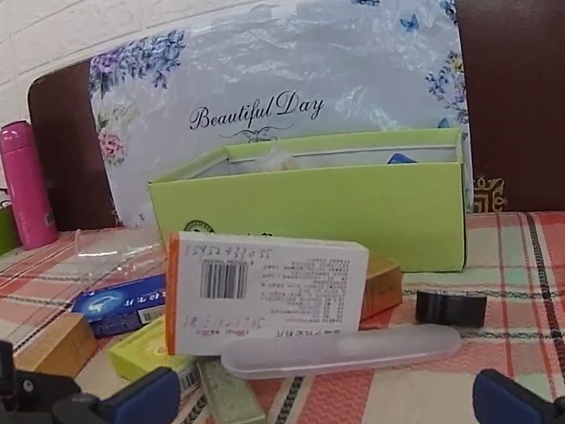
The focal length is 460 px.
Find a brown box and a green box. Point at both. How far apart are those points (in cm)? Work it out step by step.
Brown box: pixel (383, 284), depth ≈ 31.0 cm
Green box: pixel (345, 192), depth ≈ 34.7 cm
Difference across the image ≈ 7.2 cm
Depth difference = 34.7 − 31.0 = 3.7 cm
Straight-line distance = √(difference across the image² + depth difference²) = √(7.2² + 3.7²) = 8.1 cm
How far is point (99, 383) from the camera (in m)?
0.273
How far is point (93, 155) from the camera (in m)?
0.594
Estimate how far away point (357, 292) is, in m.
0.270
